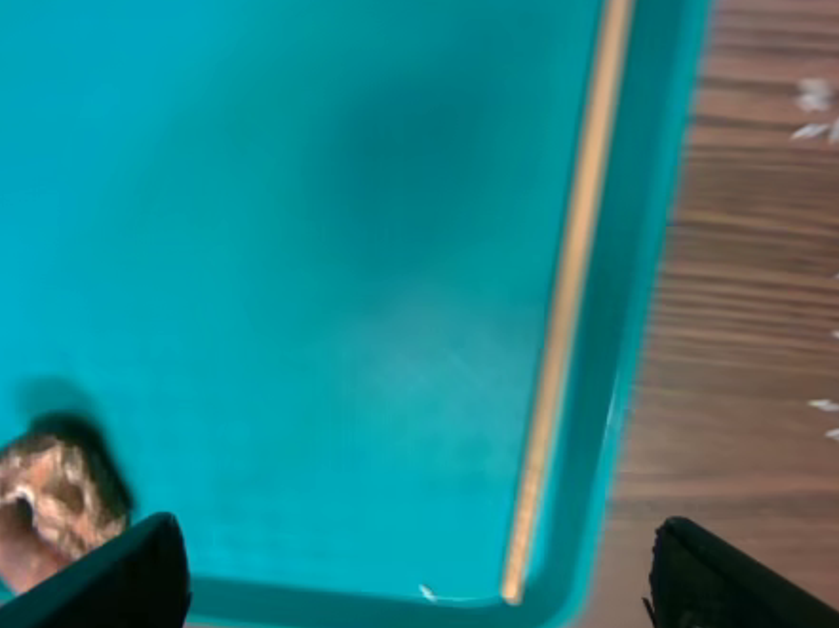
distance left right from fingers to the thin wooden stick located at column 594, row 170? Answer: Right by 0.048 m.
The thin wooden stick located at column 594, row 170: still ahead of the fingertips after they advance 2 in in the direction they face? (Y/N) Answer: Y.
